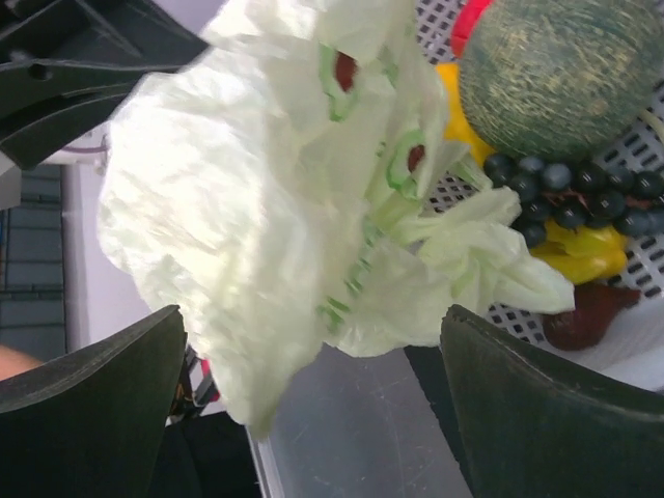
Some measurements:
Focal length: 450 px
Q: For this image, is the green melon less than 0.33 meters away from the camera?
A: Yep
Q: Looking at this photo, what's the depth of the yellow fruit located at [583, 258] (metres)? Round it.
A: 0.30 meters.
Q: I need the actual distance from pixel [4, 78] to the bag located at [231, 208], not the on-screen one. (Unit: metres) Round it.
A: roughly 0.13 meters
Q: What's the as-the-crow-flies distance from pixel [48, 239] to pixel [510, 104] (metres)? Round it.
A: Close to 2.54 meters.
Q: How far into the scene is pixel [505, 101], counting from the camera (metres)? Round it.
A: The depth is 0.27 meters.
